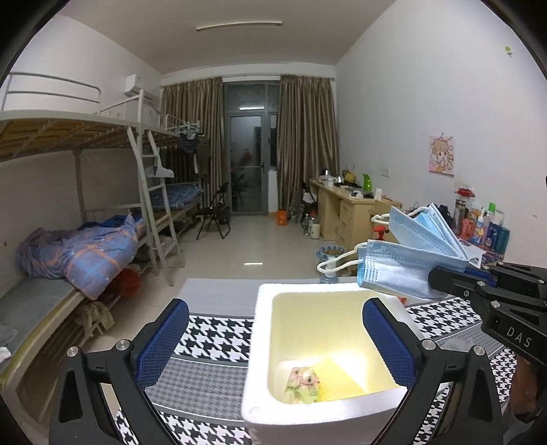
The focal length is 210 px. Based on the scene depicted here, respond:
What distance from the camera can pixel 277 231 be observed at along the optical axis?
3.221 meters

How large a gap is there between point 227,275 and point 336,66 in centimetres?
409.0

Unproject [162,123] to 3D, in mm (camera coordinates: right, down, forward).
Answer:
(-2184, -2236, 3217)

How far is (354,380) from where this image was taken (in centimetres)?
23.4

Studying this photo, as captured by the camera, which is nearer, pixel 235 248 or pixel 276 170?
pixel 235 248

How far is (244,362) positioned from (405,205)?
80.36 inches

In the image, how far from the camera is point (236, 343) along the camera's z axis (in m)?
0.359

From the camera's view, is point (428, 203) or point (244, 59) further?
point (244, 59)

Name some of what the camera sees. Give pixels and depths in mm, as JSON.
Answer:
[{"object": "white foam box", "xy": [259, 329], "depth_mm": 191}, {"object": "green-printed soft packet", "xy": [304, 385], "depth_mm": 223}, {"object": "masks", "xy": [410, 260], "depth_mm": 144}]

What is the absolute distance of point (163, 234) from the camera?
2.264m

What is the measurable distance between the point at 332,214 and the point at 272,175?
1639 mm

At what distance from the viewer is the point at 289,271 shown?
6.804 ft

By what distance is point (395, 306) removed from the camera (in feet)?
0.699

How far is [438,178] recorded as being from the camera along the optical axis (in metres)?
1.266

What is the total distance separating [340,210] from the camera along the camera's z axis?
217.4 centimetres

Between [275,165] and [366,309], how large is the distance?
3935 mm

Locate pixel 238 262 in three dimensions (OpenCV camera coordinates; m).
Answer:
(-0.404, 0.259, 2.269)

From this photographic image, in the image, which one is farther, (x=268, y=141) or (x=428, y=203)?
(x=268, y=141)
